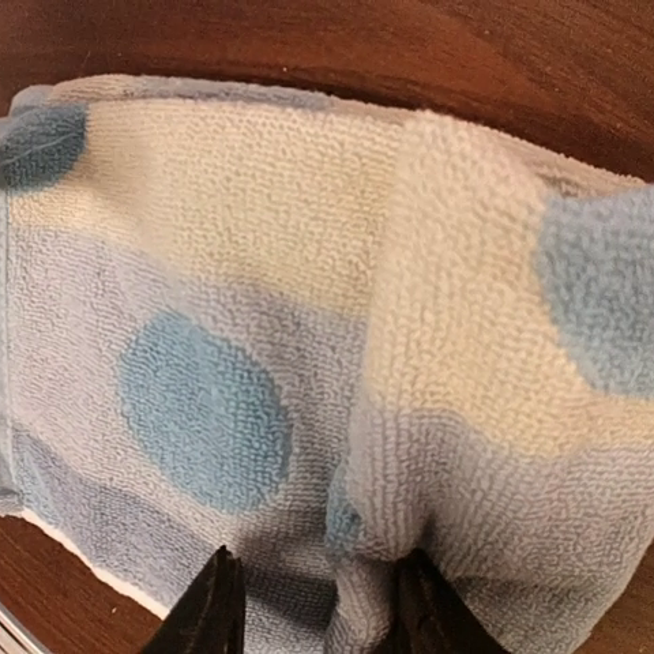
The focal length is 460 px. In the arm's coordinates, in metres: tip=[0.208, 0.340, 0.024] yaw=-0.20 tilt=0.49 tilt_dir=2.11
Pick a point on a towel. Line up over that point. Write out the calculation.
Towel: at (320, 334)
Going straight down, the gripper lands at: (318, 571)
Gap right in the picture ≈ 0.004 m
Gap up in the picture ≈ 0.053 m
Picture right, in the arm's axes = (cos(yaw), sin(yaw)) = (cos(-0.20), sin(-0.20)) = (0.980, -0.199)
Picture up, in the arm's axes = (-sin(yaw), cos(yaw)) = (0.199, 0.980)
Move = gap right × picture right + gap up × picture up = 0.004 × (0.980, -0.199) + 0.053 × (0.199, 0.980) = (0.014, 0.051) m
Target = tip + move = (0.208, 0.340) + (0.014, 0.051) = (0.222, 0.391) m
Distance to move = √(0.014² + 0.051²) = 0.053 m
Already lined up (within 0.02 m)? 0.053 ≥ 0.02, so no
